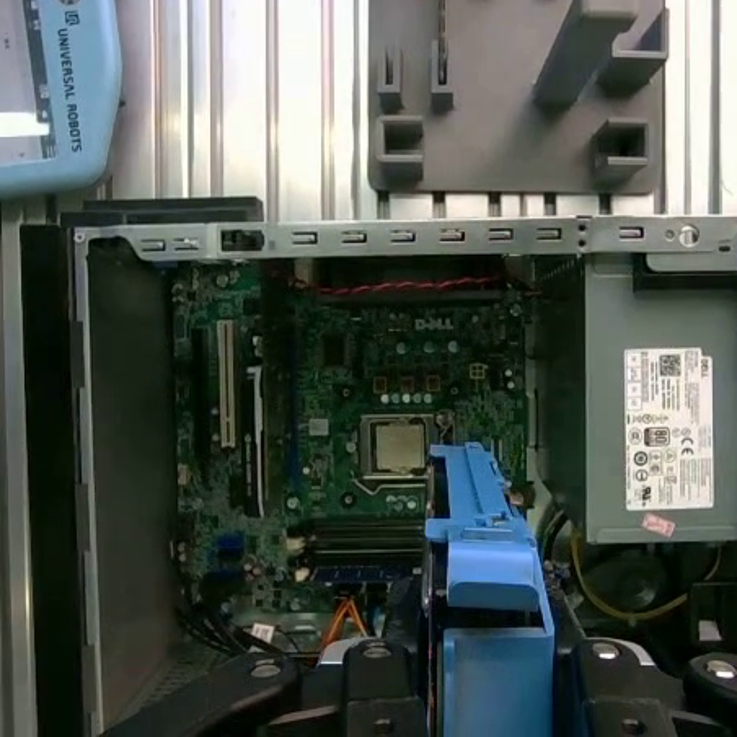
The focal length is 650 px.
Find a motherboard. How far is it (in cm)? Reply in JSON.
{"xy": [317, 395], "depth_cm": 44.7}
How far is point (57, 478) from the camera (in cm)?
29.1
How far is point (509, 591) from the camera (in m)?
0.12
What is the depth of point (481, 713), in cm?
12.0
